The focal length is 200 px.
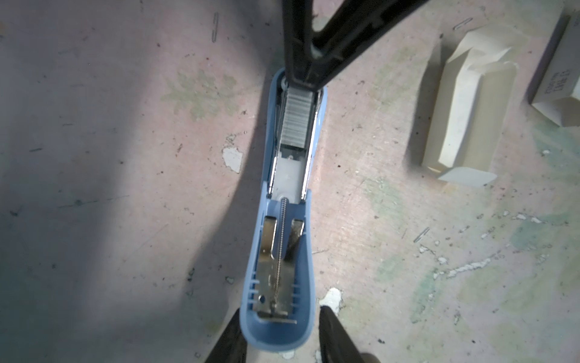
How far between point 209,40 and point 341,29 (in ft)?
0.21

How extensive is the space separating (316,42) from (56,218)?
0.14 m

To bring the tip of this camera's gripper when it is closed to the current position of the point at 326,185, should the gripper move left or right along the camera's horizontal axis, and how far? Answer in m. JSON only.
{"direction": "right", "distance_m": 0.025}

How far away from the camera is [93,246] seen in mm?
99

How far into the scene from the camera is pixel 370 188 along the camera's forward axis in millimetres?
116

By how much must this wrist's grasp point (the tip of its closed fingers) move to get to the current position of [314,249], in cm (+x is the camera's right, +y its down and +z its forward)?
(1.9, -2.4, 2.1)

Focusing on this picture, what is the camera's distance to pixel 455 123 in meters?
0.12

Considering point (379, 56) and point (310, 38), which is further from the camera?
point (379, 56)

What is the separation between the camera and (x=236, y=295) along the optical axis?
0.11m

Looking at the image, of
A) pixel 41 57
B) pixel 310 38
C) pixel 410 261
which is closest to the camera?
pixel 310 38

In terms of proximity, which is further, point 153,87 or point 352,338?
point 352,338

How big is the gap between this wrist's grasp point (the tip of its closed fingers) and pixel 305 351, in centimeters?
4.7

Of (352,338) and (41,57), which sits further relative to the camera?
(352,338)

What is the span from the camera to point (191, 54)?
96mm

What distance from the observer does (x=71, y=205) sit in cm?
9.6

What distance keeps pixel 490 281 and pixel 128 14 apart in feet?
0.81

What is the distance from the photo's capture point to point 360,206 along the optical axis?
0.12 m

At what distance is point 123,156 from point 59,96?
0.03m

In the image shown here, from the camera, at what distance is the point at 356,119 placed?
0.11 metres

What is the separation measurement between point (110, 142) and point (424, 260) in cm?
18.2

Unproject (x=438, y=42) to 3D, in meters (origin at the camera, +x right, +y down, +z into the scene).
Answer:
(0.085, -0.080, 0.112)

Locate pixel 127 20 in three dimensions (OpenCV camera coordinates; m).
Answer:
(-0.069, -0.074, 0.091)

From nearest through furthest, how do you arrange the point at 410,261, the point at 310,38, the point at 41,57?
the point at 310,38, the point at 41,57, the point at 410,261

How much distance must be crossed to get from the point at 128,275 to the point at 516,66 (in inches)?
8.91

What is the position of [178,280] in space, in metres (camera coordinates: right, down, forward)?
(-0.054, 0.040, 0.106)

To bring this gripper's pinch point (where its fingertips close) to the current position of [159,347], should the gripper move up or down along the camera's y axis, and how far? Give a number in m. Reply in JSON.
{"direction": "down", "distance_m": 0.024}

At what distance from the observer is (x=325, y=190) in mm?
112
